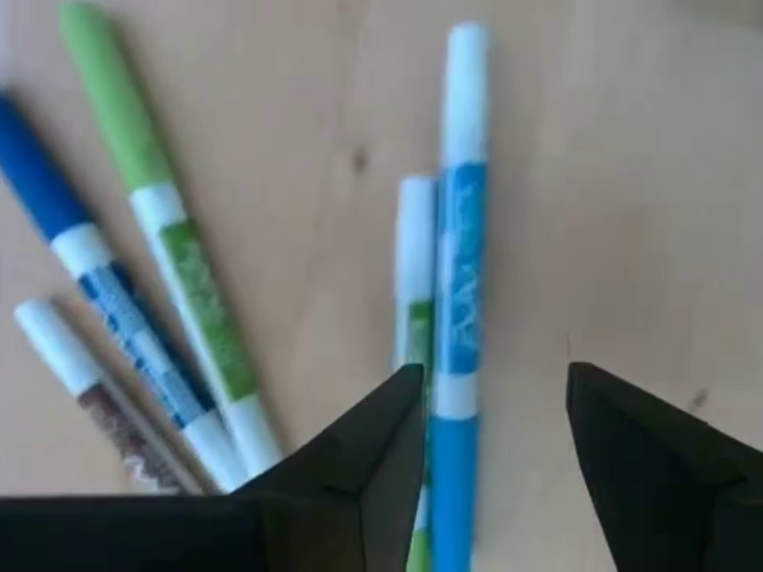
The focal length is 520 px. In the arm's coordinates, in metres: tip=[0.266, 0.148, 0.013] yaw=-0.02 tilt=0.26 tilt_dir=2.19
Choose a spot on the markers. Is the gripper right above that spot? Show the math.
Markers: pixel (455, 286)
Going straight down, the gripper lands at: (494, 364)
Gap right in the picture ≈ -0.008 m
Gap up in the picture ≈ 0.019 m
Picture right, in the arm's axes = (cos(yaw), sin(yaw)) = (cos(-0.02), sin(-0.02)) = (1.000, -0.020)
Picture up, in the arm's axes = (-sin(yaw), cos(yaw)) = (0.020, 1.000)
Move = gap right × picture right + gap up × picture up = -0.008 × (1.000, -0.020) + 0.019 × (0.020, 1.000) = (-0.008, 0.019) m
New position = tip + move = (0.266, 0.148) + (-0.008, 0.019) = (0.258, 0.167) m
Distance to move = √((-0.008)² + 0.019²) = 0.021 m
Lined up (within 0.02 m)? 0.021 ≥ 0.02, so no
